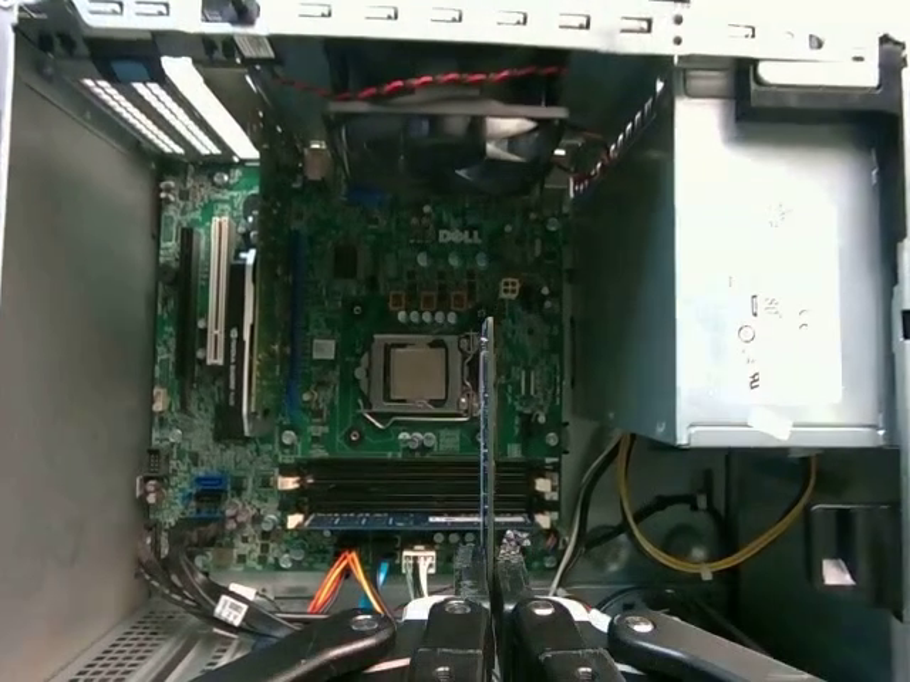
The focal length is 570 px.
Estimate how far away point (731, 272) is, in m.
0.20
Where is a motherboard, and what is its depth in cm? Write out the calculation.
Location: (323, 311)
Endpoints: (155, 359), (561, 383)
Size in pixels = √((561 - 155)² + (383 - 359)²) = 407 px
Physical size ≈ 24.3 cm
Depth = focal length · physical size / size in pixels = 570 · 24.3 / 407 = 34.0 cm
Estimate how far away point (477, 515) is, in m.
0.33
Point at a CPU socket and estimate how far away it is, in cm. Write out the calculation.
Location: (408, 372)
Endpoints: (359, 375), (461, 375)
Size in pixels = 461 - 359 = 102 px
Physical size ≈ 6.1 cm
Depth = focal length · physical size / size in pixels = 570 · 6.1 / 102 = 34.1 cm
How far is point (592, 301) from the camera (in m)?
0.31
